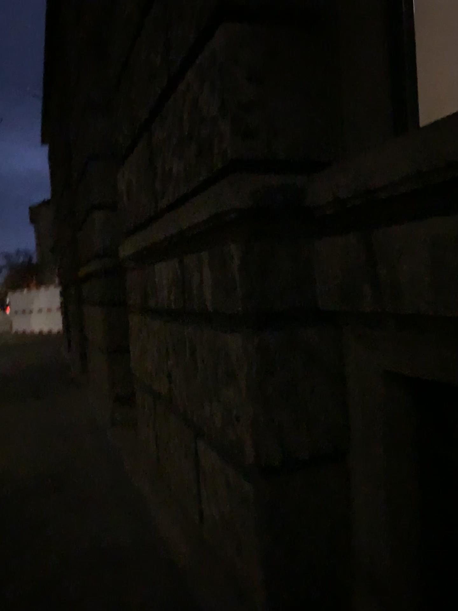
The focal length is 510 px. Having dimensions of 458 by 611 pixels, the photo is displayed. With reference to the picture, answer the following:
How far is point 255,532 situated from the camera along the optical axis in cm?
176

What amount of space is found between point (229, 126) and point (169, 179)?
754 mm

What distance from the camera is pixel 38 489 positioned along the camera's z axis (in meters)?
3.66

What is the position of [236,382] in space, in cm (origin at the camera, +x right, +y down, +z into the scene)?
(3, 28, 174)

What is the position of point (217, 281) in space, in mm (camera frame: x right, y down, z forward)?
(-41, -65, 1938)

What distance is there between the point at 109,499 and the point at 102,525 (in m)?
0.40

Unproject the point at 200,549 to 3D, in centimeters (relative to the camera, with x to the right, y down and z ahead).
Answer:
(-13, 118, 242)

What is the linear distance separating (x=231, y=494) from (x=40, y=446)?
11.2 ft

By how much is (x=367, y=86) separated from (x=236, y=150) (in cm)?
53

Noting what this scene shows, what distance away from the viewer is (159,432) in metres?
2.96

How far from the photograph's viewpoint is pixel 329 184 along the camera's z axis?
63.7 inches

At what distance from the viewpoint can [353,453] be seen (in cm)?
179

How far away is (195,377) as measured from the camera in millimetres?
2164

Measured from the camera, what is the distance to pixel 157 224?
8.23 ft

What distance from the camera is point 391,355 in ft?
5.06

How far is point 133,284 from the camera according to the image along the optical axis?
3535mm

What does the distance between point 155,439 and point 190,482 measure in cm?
72
